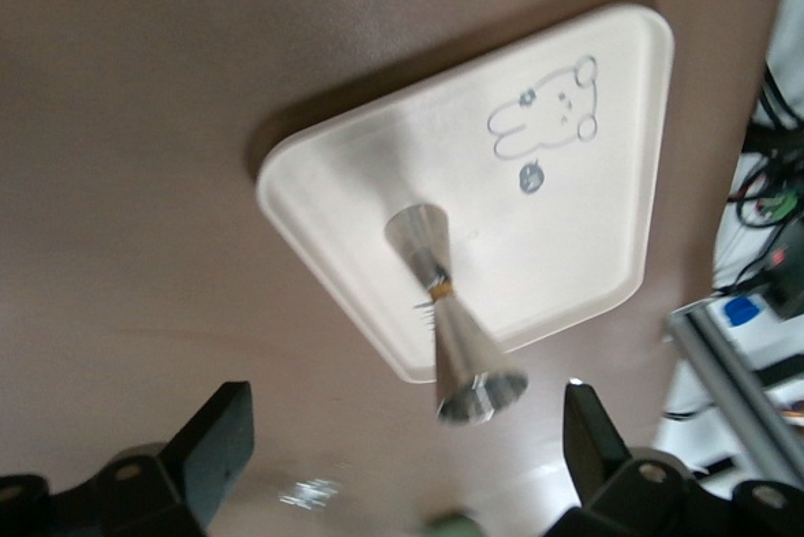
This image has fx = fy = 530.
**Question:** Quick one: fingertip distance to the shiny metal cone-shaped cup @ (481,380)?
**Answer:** about 6.3 centimetres

